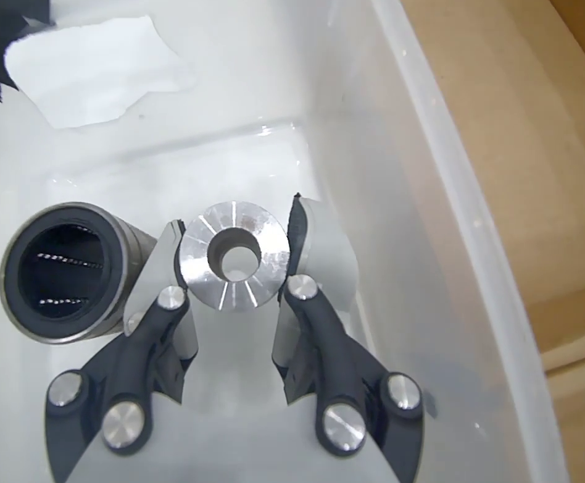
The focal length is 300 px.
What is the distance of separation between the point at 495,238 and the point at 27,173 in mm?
242

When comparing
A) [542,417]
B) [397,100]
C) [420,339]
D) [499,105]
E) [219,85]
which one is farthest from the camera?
[499,105]

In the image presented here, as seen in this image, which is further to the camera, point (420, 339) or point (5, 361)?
point (5, 361)

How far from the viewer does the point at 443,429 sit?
109 millimetres

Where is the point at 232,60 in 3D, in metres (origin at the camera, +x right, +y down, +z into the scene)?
(-0.028, -0.085, 0.129)

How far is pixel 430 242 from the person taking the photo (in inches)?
3.71

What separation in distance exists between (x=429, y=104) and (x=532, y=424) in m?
0.083

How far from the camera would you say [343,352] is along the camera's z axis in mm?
76

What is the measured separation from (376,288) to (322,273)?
0.052 meters

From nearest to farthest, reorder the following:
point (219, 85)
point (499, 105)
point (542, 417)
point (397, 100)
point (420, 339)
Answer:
point (542, 417) < point (397, 100) < point (420, 339) < point (219, 85) < point (499, 105)

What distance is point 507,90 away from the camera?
0.200 metres

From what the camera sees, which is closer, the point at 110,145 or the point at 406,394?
the point at 406,394

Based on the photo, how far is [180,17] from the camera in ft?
0.330

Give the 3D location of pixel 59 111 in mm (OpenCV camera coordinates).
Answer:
(-116, -65, 125)

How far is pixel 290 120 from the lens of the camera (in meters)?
0.184

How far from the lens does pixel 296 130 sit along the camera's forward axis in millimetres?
185

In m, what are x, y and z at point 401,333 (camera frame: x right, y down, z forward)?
(0.043, 0.037, 0.129)

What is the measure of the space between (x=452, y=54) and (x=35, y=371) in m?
0.332

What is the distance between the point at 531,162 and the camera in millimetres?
191

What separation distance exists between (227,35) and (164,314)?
0.113 meters

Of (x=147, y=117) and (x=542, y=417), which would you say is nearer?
(x=542, y=417)

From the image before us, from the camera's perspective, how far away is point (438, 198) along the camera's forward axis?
86 mm
